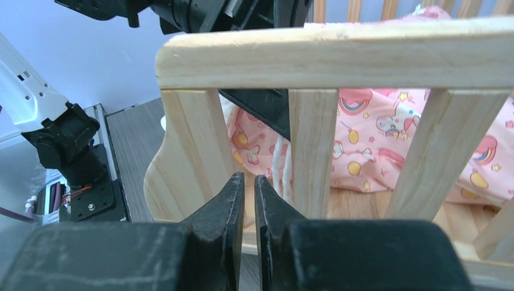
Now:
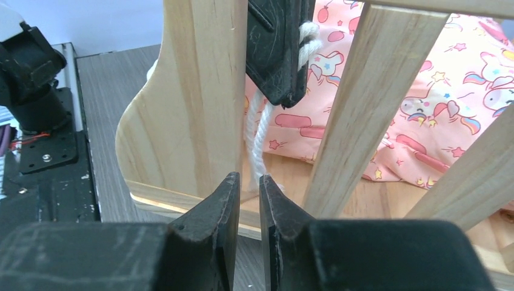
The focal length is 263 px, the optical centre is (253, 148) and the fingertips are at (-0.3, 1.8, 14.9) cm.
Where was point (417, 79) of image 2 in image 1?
[383, 102]
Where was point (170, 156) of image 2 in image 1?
[184, 197]
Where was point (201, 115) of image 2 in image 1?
[201, 166]
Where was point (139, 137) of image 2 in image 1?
[160, 186]
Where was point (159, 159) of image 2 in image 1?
[177, 199]
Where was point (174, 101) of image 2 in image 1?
[181, 159]
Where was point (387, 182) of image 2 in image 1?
[377, 193]
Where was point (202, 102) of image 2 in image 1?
[200, 157]
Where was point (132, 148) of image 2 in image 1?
[156, 194]
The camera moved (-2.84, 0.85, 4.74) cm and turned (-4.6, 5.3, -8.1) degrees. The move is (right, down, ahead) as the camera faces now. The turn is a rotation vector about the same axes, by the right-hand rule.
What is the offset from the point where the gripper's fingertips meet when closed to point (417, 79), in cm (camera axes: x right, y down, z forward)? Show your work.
In image 1: (383, 102)
Lens distortion: small
Corrected for the turn = (383, 102) rotated by (4.6, -5.3, 8.1) degrees = (362, 99)
Parallax in x = 362 - 417 = -55 px
Pixels from centre = 362 - 253 = 109 px
Depth = (focal length · move right - pixels from centre · move ahead) / parallax = (263 · (-2.84) - 109 · 4.74) / (-55) = (-746.92 - 516.66) / (-55) = -1263.58 / (-55) = 23.0 cm
Right of the camera ≈ 14.5 cm
Down from the camera ≈ -6.1 cm
From the fingertips = (right, down, depth) - fingertips = (14.5, -6.1, 23.0) - (-0.3, 1.8, 14.9) = (14.8, -7.9, 8.1) cm
Would closing now pinch that exact spot? no
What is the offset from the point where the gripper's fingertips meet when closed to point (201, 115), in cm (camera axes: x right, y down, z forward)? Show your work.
In image 1: (201, 166)
Lens distortion: small
Corrected for the turn = (201, 166) rotated by (4.6, -5.3, 8.1) degrees = (175, 136)
Parallax in x = 175 - 201 = -26 px
Pixels from centre = 175 - 253 = -78 px
Depth = (focal length · move right - pixels from centre · move ahead) / parallax = (263 · (-2.84) - (-78) · 4.74) / (-26) = (-746.92 - (-369.72)) / (-26) = -377.2 / (-26) = 14.5 cm
Right of the camera = (x - centre x) · depth / focal length = (201 - 253) · 14.5 / 263 = -2.9 cm
Down from the camera = (y - centre y) · depth / focal length = (115 - 148) · 14.5 / 263 = -1.8 cm
From the fingertips = (right, down, depth) - fingertips = (-2.9, -1.8, 14.5) - (-0.3, 1.8, 14.9) = (-2.6, -3.6, -0.4) cm
Would closing now pinch that exact spot? no
